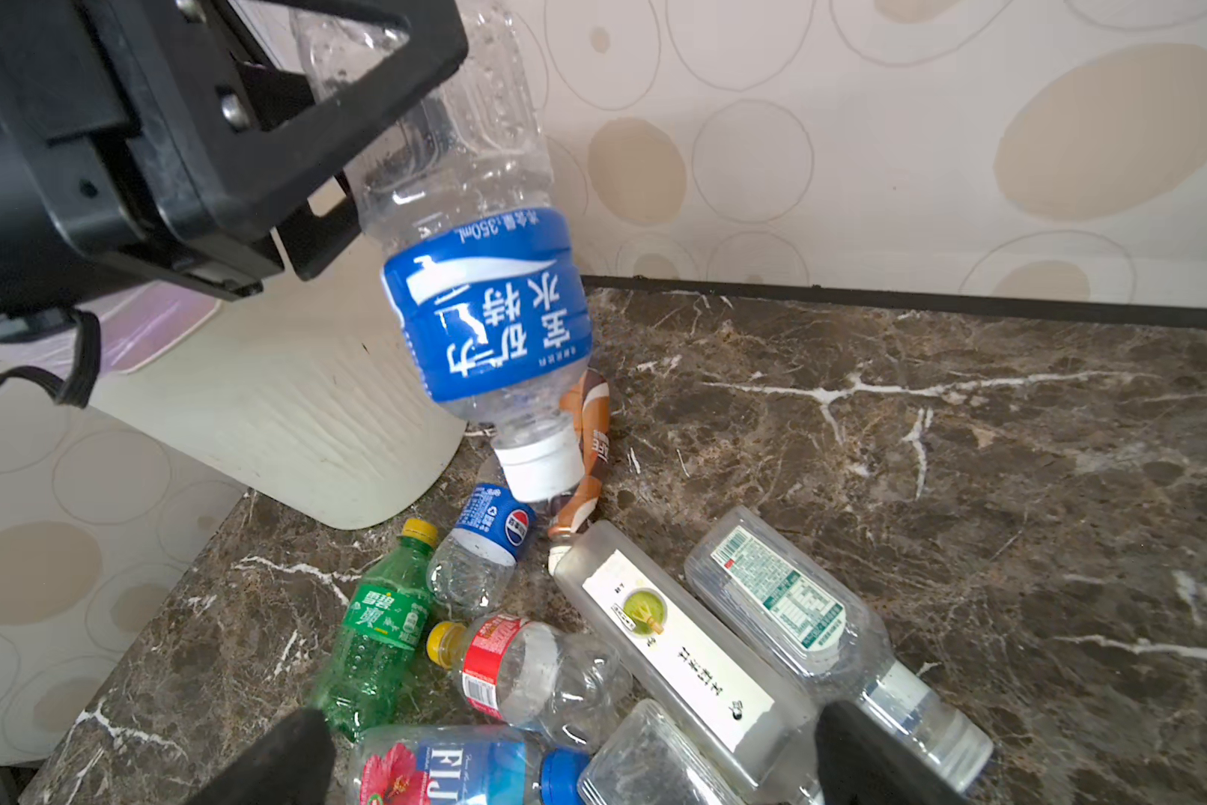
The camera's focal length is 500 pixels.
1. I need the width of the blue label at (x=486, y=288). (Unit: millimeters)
61 mm
